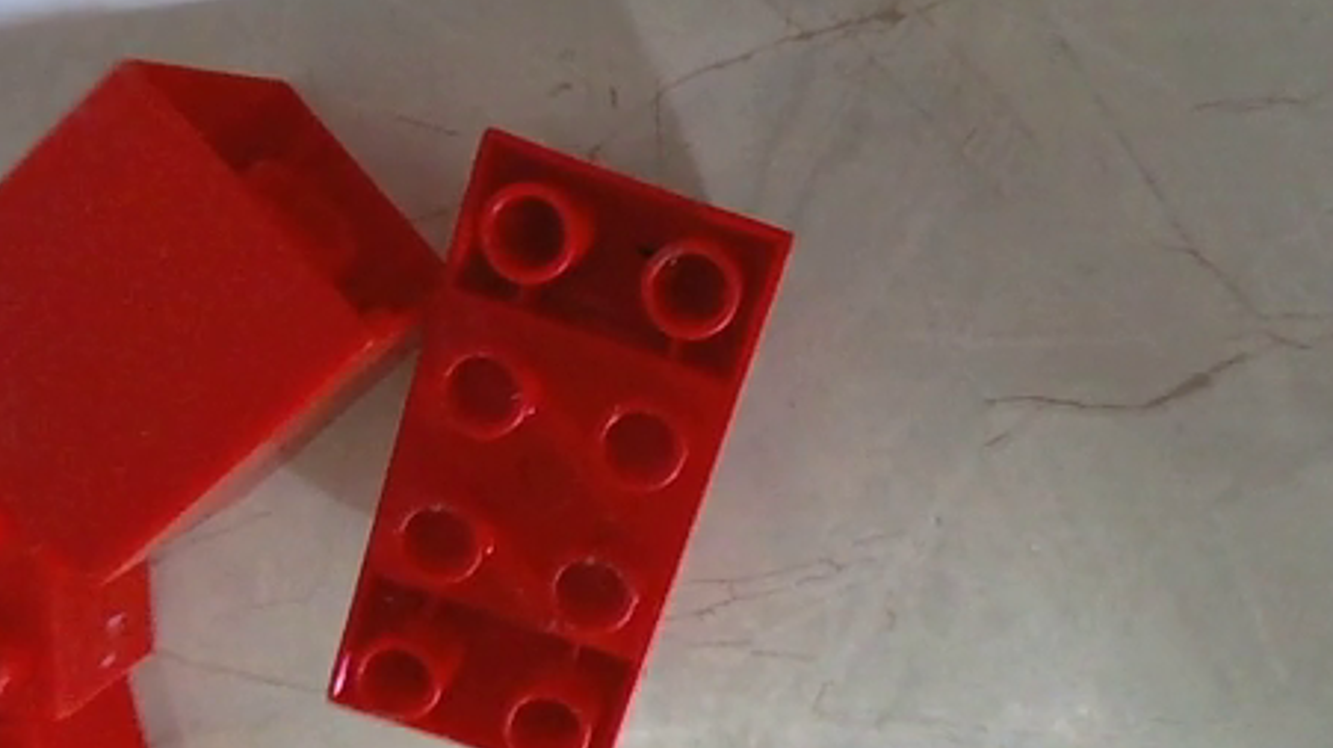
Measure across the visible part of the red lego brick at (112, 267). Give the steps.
Physical size ≈ 3.3 cm
Edge pixels: (14, 169), (283, 438)
Apparent size = √((283 − 14)² + (438 − 169)²) = 380 px
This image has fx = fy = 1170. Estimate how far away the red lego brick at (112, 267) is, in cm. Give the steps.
Distance = focal length × physical size ÷ apparent size = 1170 × 3.3 ÷ 380 = 10.2 cm
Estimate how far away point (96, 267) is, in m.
0.102
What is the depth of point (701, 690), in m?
0.144
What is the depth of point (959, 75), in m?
0.127
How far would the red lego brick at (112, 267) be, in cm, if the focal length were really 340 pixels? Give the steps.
Distance = focal length × physical size ÷ apparent size = 340 × 3.3 ÷ 380 = 3.0 cm
